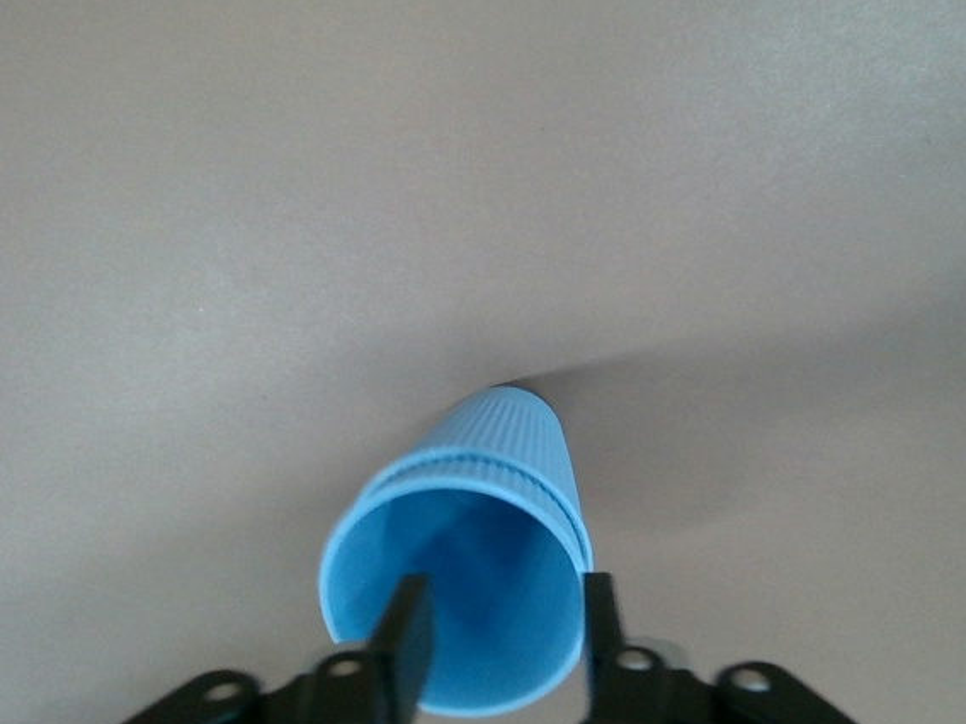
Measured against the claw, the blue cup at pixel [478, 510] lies left.
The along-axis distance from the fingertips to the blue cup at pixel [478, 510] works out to 5 in.
